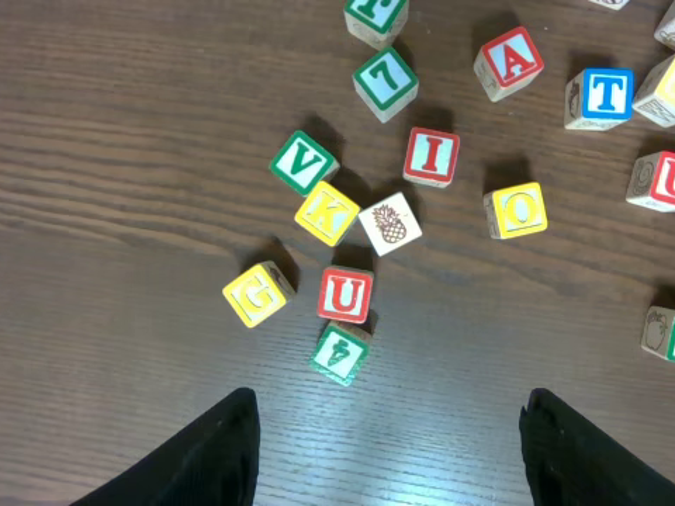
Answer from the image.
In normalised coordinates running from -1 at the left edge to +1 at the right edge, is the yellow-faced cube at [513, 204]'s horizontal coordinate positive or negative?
Positive.
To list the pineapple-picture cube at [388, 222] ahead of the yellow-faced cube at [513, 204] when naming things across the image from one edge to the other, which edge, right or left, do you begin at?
Left.
